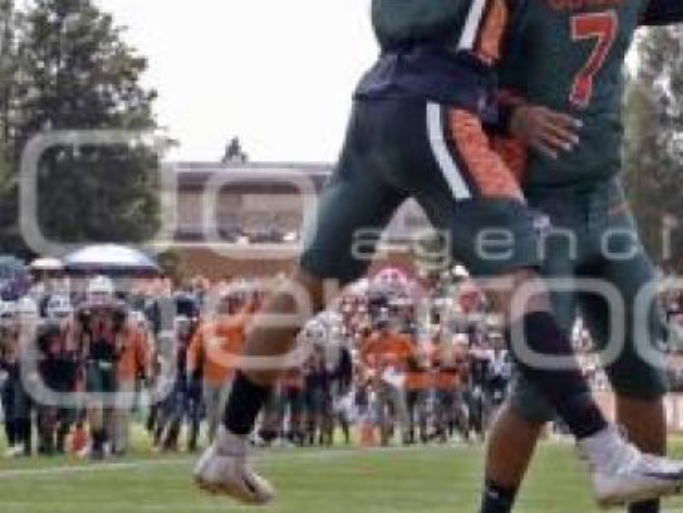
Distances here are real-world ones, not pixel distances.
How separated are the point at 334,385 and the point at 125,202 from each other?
24.5 m

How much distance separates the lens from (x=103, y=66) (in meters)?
61.8

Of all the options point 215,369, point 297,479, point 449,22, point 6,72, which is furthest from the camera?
point 6,72

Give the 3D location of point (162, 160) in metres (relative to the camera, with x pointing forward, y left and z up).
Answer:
(63.16, 3.96, 2.12)

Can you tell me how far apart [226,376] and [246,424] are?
21.5 m

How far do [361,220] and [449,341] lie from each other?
1162 inches

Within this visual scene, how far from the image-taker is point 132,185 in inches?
2381

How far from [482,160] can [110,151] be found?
173 feet

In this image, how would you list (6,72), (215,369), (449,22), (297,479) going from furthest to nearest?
(6,72), (215,369), (297,479), (449,22)

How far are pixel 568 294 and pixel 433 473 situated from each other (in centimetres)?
1654

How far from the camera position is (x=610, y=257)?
8548 mm

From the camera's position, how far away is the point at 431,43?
317 inches

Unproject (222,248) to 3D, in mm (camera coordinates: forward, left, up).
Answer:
(67756, 2818, 195)

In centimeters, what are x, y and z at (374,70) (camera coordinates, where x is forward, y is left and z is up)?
(824, -10, 54)

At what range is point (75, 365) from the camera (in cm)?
2905

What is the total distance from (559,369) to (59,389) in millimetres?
21507

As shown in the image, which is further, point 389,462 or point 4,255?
point 4,255

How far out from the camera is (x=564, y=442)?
37.3 meters

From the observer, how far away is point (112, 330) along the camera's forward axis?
29268 mm

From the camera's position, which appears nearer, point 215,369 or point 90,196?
point 215,369

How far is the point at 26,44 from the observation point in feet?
199

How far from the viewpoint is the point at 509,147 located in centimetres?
835

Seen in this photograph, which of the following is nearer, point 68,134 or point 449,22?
point 449,22
